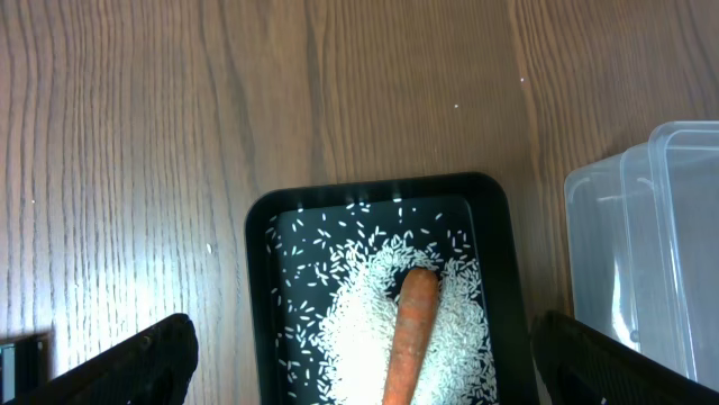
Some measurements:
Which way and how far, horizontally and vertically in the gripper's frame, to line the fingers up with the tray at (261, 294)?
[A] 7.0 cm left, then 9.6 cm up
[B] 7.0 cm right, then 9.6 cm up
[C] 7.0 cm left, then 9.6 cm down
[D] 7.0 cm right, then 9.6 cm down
[C]
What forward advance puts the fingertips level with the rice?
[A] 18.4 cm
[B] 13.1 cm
[B]
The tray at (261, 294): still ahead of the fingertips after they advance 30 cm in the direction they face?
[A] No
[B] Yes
[A]
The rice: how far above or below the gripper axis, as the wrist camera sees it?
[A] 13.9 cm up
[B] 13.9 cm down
[B]
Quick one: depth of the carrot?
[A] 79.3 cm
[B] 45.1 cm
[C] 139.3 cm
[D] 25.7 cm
[D]
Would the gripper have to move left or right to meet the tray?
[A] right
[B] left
[B]
